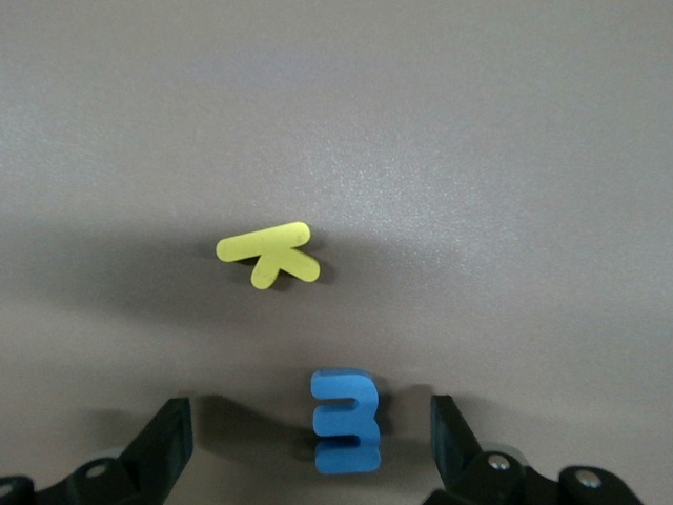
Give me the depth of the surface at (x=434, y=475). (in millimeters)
153
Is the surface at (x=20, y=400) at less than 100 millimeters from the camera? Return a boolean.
false
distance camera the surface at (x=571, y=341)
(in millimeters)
153
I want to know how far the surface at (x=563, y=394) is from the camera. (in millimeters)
153
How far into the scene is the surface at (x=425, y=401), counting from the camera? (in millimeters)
152
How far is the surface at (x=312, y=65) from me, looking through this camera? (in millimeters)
145
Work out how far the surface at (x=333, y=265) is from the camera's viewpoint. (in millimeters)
148
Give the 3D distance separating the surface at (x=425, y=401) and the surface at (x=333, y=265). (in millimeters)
61
